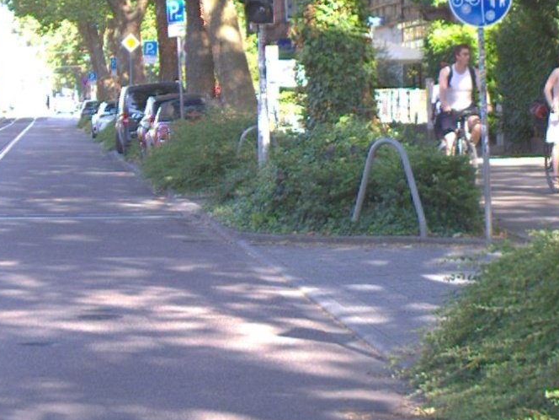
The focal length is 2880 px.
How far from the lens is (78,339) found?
18.7 metres

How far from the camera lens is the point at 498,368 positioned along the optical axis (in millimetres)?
13410

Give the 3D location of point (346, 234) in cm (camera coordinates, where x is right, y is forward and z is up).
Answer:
(66, 2843, -23)

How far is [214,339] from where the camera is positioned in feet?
61.6

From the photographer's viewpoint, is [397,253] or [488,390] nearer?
[488,390]

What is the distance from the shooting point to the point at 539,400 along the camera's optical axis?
12417 millimetres

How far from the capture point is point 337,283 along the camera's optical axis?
24.1 metres

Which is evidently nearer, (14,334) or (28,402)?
(28,402)

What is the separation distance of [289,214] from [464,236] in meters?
2.66

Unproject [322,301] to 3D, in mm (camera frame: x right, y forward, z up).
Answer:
(334, 22266, -698)

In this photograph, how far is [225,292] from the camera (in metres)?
23.7

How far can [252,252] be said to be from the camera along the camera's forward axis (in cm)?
2995

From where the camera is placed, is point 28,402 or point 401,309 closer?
point 28,402

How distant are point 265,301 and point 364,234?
19.3 ft

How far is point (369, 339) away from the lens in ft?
61.5

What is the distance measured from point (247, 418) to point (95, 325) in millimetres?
6149

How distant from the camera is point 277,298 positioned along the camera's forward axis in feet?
75.4

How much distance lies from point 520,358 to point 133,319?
25.8ft

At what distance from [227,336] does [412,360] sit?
7.85ft

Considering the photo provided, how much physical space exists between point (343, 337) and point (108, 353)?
1.98 meters

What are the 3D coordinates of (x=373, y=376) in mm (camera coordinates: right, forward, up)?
(529, 16446, -934)

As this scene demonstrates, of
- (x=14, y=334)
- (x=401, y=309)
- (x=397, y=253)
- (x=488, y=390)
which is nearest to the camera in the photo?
(x=488, y=390)

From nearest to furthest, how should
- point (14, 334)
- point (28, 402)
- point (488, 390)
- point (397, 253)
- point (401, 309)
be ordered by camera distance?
point (488, 390)
point (28, 402)
point (14, 334)
point (401, 309)
point (397, 253)
